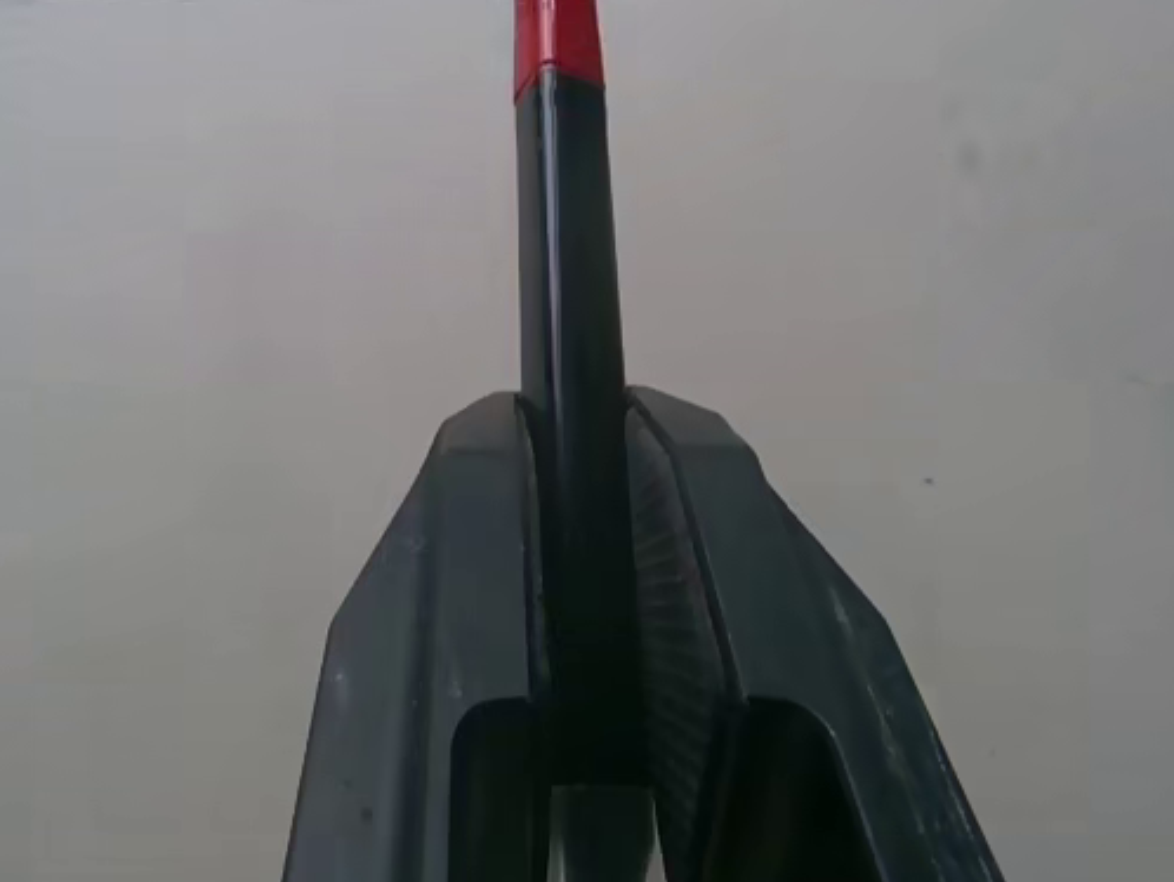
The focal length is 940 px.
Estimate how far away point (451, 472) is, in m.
0.07
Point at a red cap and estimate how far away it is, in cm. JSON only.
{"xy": [557, 3], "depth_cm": 11.4}
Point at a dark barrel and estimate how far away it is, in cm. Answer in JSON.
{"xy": [571, 298], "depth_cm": 9.5}
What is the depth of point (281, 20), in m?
0.24
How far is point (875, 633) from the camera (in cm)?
6.4
